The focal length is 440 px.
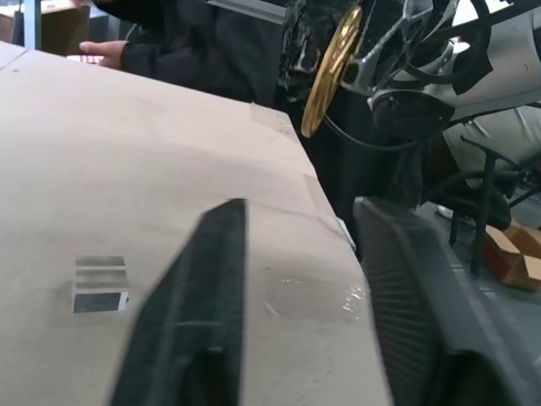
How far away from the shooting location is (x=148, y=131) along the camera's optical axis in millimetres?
453

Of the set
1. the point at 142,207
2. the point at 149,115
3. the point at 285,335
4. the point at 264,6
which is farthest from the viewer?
the point at 149,115

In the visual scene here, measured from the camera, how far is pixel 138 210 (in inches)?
13.12

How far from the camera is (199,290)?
6.6 cm

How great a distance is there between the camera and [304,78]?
0.421ft

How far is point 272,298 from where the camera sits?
29.7 centimetres

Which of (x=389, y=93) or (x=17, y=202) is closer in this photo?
(x=17, y=202)

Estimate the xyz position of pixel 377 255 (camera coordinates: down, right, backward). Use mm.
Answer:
(10, 20, -84)

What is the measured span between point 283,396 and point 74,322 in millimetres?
118

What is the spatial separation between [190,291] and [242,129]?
19.29 inches

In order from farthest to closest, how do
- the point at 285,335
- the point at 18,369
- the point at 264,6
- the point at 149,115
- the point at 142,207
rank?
1. the point at 149,115
2. the point at 142,207
3. the point at 285,335
4. the point at 18,369
5. the point at 264,6

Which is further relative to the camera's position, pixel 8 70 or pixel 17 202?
pixel 8 70

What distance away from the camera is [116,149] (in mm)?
400

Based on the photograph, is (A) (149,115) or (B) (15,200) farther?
(A) (149,115)

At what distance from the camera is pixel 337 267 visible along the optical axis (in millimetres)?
354

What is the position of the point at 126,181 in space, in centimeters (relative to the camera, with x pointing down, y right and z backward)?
(-1.8, -12.0, -36.0)

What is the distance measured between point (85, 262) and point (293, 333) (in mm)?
133

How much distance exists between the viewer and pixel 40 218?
11.42 inches

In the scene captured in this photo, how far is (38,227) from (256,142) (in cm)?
28.8

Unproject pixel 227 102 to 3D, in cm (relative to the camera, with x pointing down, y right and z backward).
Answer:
(-14.6, -6.2, -62.3)

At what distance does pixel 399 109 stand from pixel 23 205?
0.297 meters

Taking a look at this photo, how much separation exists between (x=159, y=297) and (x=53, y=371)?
0.175 m

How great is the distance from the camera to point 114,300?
0.805 feet
